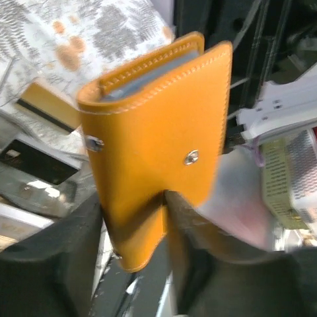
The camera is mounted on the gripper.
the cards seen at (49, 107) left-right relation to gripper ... left
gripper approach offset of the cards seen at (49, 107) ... 8 in
